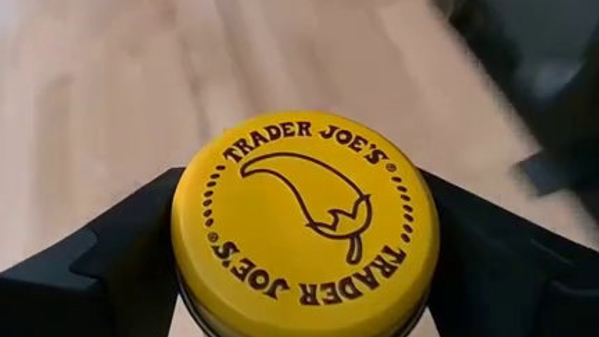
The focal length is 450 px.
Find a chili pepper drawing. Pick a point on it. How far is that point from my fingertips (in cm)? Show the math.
Where the fingertips would meet: at (290, 194), depth ≈ 11.0 cm
Chili pepper drawing: at (323, 194), depth ≈ 8.0 cm
Forward = object depth - fingertip depth = 8.0 - 11.0 = -3.0 cm
Right of the fingertips ≈ 0.3 cm
Down from the fingertips ≈ -0.5 cm
Total distance = √(forward² + right² + down²) = √((-3.0)² + 0.3² + (-0.5)²) = 3.1 cm
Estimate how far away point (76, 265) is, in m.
0.06
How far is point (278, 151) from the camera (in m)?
0.09
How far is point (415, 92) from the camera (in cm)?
36.0
